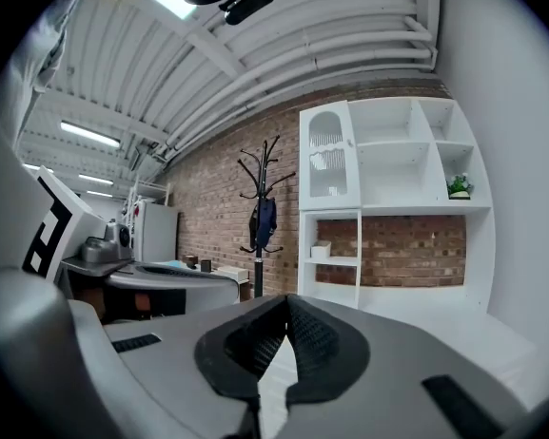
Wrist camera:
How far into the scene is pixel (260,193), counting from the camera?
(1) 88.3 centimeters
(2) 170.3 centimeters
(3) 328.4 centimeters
1
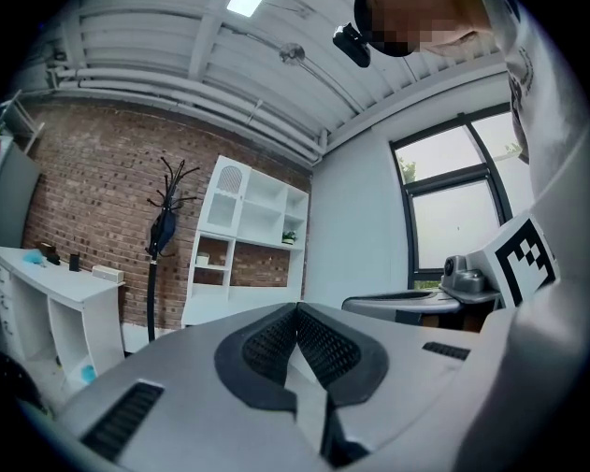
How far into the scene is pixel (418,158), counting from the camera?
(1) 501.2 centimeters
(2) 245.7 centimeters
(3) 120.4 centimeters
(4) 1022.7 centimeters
3
